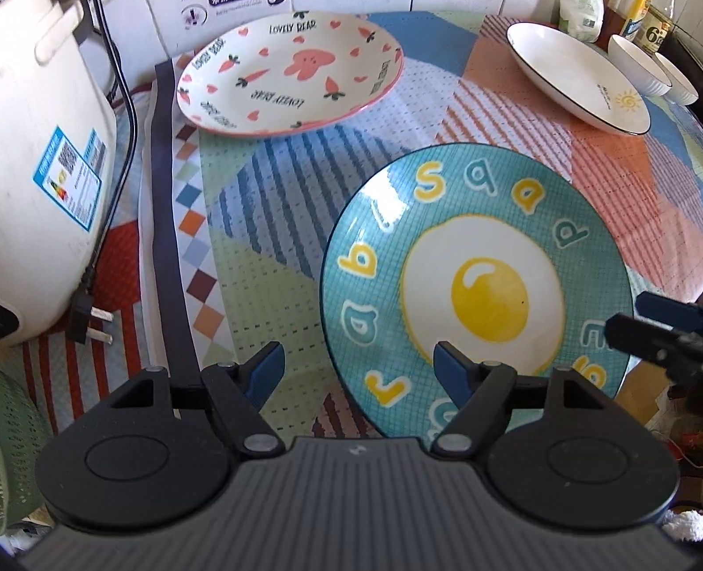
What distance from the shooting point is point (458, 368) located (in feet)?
0.37

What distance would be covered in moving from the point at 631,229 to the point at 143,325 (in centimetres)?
39.2

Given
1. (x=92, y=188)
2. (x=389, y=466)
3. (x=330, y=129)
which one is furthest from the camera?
(x=330, y=129)

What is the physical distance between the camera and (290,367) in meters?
0.18

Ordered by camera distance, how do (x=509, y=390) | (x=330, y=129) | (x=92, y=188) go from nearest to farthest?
(x=509, y=390) < (x=92, y=188) < (x=330, y=129)

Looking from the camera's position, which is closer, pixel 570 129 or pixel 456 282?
pixel 456 282

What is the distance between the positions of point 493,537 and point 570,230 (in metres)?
0.21

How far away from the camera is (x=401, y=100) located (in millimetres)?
246

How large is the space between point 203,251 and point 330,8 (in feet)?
1.02

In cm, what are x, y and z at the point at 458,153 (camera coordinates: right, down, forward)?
(6.9, -8.5, 19.2)

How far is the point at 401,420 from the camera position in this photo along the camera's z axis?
0.497 ft

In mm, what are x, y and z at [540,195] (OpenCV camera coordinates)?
(130, -61, 194)

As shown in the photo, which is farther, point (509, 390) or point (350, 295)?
point (350, 295)

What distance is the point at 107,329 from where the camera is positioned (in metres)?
0.18

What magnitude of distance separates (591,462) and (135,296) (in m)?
0.25

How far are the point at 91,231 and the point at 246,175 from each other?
123mm

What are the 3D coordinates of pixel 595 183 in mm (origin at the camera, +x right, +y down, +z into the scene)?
(217, -88, 223)

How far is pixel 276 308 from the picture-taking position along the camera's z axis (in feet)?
0.62

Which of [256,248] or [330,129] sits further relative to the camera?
[330,129]

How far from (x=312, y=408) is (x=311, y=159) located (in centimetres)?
16.8

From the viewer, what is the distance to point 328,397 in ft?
0.57

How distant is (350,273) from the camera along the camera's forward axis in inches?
6.95

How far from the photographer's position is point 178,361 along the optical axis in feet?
0.59
